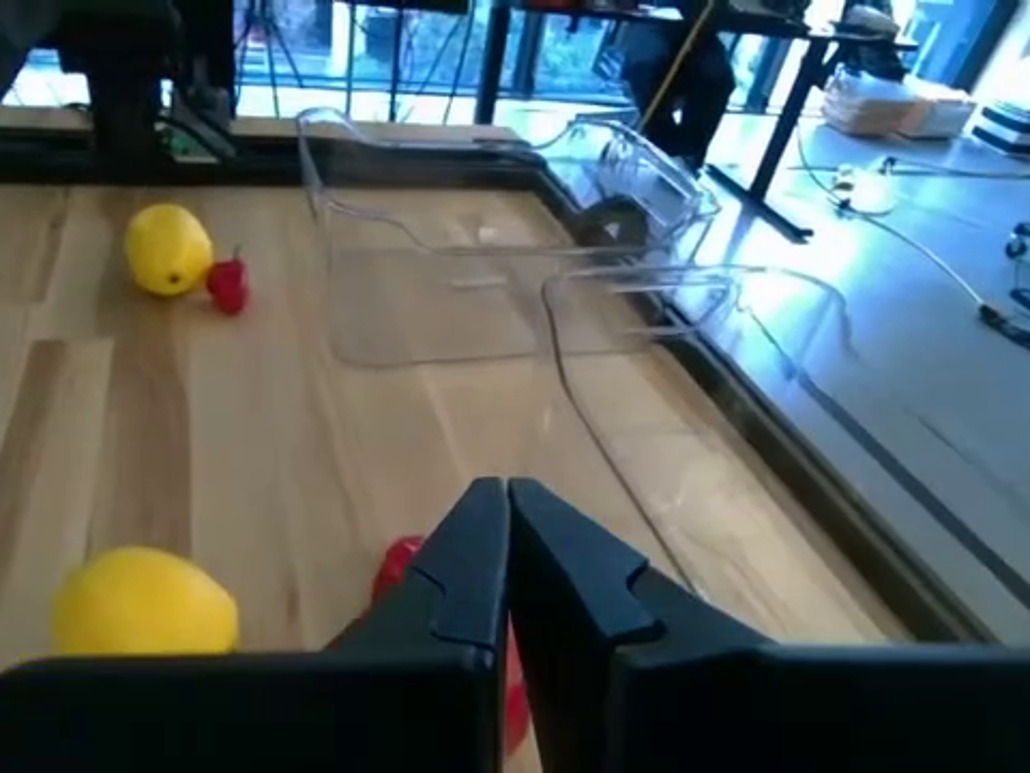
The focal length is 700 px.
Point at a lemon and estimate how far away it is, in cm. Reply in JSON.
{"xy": [140, 604], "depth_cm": 24.1}
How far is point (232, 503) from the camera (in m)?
0.333
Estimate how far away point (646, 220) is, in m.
0.600
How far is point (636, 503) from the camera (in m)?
0.371
